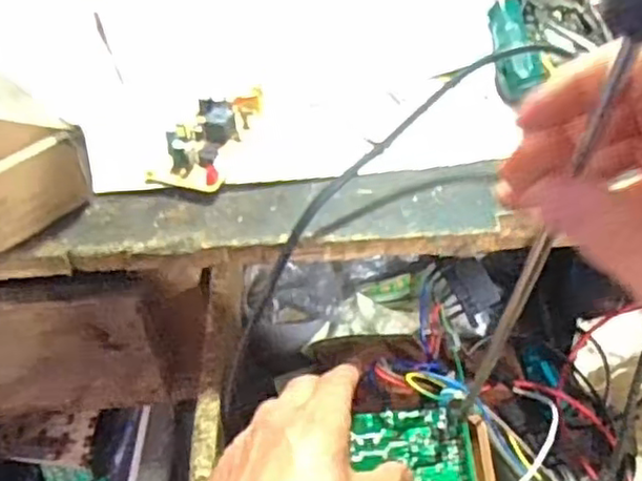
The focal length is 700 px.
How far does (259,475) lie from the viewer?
341 millimetres

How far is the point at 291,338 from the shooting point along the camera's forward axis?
0.527 metres

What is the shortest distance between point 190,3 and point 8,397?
35.3 cm

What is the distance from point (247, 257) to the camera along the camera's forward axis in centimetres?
40.5

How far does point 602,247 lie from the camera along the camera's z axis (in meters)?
0.209

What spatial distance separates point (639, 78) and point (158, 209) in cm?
29.6

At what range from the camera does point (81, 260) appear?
1.315 feet

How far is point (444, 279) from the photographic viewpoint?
0.475 m

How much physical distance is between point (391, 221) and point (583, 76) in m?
0.213

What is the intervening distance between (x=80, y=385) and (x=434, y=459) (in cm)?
27.6

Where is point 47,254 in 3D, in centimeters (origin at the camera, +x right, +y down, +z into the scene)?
(-15.5, 0.8, 39.9)

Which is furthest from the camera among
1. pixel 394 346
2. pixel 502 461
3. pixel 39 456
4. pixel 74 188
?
pixel 39 456

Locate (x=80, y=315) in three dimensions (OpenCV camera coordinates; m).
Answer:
(-0.163, 0.051, 0.478)

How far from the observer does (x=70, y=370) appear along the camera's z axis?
0.517 m

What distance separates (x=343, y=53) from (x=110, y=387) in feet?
1.002

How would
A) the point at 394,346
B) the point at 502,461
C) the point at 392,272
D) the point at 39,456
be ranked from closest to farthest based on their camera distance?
1. the point at 502,461
2. the point at 394,346
3. the point at 392,272
4. the point at 39,456

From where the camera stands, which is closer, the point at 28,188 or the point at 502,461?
the point at 28,188

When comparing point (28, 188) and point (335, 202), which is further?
point (335, 202)

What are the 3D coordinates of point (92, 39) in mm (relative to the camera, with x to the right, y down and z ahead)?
(-179, -158, 552)

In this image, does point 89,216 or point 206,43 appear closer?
point 89,216

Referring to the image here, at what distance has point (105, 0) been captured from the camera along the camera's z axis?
0.598 m

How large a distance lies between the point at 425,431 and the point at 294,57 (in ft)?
0.921

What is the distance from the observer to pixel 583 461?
0.484 meters
